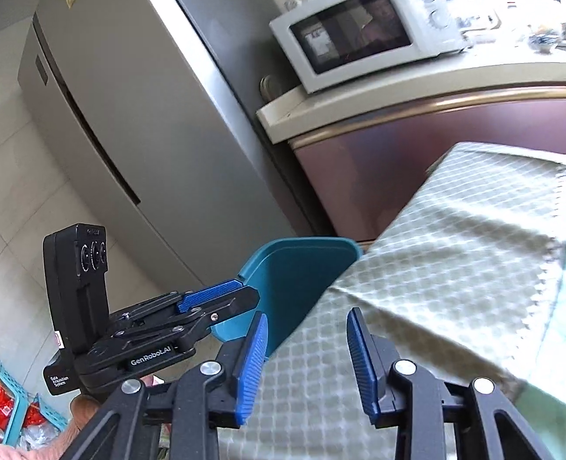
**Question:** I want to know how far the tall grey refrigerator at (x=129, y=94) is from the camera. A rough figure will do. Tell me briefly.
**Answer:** Maybe 52 cm.

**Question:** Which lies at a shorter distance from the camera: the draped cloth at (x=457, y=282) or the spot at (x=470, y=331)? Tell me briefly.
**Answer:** That would be the spot at (x=470, y=331).

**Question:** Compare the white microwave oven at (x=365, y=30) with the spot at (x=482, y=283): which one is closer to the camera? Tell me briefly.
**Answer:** the spot at (x=482, y=283)

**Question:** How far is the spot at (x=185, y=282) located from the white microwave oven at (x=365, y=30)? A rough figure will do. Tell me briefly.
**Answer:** Just about 110 cm.

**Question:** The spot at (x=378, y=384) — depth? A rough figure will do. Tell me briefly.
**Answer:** Around 6 cm.

